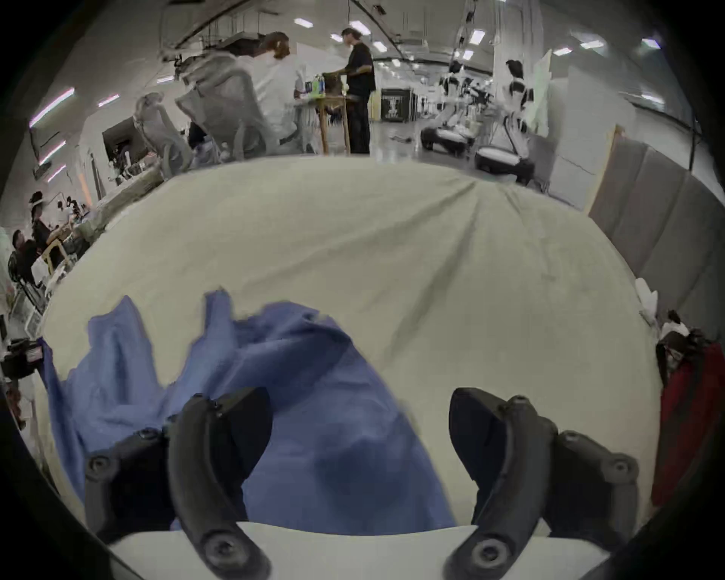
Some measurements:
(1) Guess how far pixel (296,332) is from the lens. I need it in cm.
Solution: It's roughly 16.4cm from the lens.
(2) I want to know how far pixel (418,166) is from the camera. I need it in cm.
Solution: Approximately 52.7cm.
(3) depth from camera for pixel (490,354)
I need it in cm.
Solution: The depth is 16.4cm.
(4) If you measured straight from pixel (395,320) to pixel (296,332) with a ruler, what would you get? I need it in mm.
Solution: Roughly 86mm in a straight line.
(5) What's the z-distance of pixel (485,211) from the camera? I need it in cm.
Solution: 34.7cm from the camera.
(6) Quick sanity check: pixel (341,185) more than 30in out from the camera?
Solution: nope
